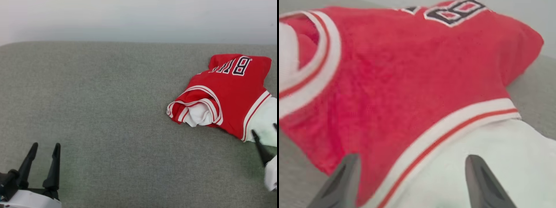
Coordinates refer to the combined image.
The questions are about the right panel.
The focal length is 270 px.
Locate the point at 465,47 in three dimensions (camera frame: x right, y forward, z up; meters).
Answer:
(0.037, 0.215, 0.044)

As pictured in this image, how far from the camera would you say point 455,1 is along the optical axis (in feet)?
0.818

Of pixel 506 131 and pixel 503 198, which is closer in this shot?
pixel 503 198

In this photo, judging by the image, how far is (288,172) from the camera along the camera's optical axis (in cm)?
17.5

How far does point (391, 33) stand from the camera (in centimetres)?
20.2

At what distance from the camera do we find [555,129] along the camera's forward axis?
25.0 centimetres

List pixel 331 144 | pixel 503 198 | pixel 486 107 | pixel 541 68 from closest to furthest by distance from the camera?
1. pixel 503 198
2. pixel 331 144
3. pixel 486 107
4. pixel 541 68

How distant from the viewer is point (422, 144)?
0.595 ft

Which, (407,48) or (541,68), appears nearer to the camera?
(407,48)

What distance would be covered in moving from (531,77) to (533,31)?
2.34 inches

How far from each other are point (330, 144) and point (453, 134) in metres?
0.082

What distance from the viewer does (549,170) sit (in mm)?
190

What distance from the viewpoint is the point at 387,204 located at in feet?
0.534

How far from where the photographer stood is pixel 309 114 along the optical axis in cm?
15.3

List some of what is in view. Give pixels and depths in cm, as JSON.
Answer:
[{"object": "garment", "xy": [398, 78], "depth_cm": 19.1}]

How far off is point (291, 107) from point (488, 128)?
0.136 metres

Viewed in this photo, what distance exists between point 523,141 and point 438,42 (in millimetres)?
98

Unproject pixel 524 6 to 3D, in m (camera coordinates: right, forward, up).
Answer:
(0.184, 0.473, 0.167)
